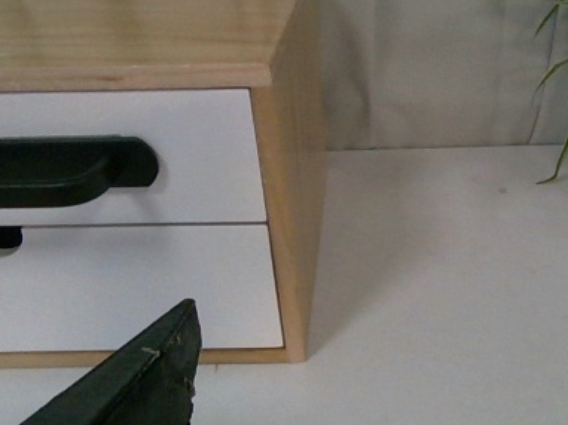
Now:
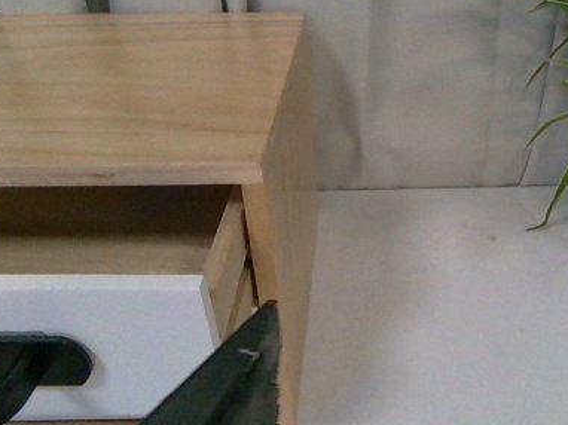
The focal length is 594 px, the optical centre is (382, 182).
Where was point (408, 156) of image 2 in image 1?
[416, 113]
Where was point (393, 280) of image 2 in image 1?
[402, 228]
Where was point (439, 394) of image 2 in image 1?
[450, 330]
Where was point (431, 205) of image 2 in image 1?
[440, 162]
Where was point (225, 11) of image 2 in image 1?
out of view
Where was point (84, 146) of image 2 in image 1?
[92, 54]
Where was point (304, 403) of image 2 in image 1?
[313, 338]
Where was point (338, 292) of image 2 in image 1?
[347, 239]
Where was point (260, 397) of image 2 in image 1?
on the gripper
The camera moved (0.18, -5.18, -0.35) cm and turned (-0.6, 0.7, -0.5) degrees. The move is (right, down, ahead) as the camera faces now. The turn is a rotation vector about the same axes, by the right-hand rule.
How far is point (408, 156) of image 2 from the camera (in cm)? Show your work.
Same point in image 1: (416, 113)
Lens distortion: small
Without the rotation = (416, 113) rotated by (0.6, -0.7, 0.5) degrees = (409, 107)
Shift in y = 107 − 156 = -49 px
Pixels from centre = 107 − 182 = -75 px
Depth = (focal length × move down − pixels from centre × move ahead) ÷ shift = (594 × (-5.18) − (-75) × (-0.35)) ÷ (-49) = (-3076.92 − 26.25) ÷ (-49) = -3103.17 ÷ (-49) = 63.3 cm
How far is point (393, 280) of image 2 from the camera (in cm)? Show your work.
Same point in image 1: (402, 228)
Lens distortion: small
Without the rotation = (402, 228) rotated by (0.6, -0.7, 0.5) degrees = (394, 222)
Shift in y = 222 − 280 = -58 px
Pixels from centre = 222 − 182 = 40 px
Depth = (focal length × move down − pixels from centre × move ahead) ÷ shift = (594 × (-5.18) − 40 × (-0.35)) ÷ (-58) = (-3076.92 − (-14)) ÷ (-58) = -3062.92 ÷ (-58) = 52.8 cm
